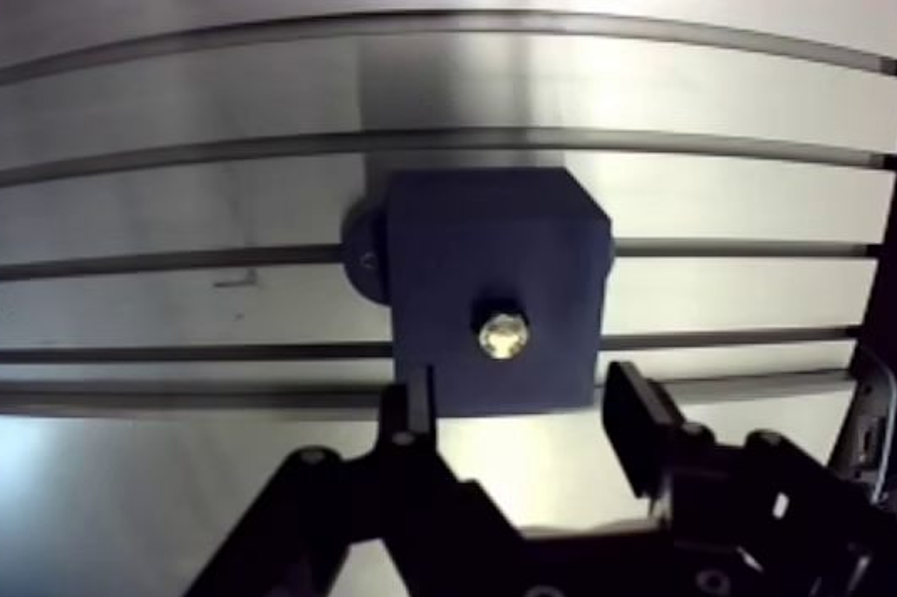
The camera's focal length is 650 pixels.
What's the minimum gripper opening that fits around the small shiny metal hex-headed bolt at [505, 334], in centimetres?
1.7 centimetres wide.
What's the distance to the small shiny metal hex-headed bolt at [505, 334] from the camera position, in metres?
Roughly 0.212 metres.
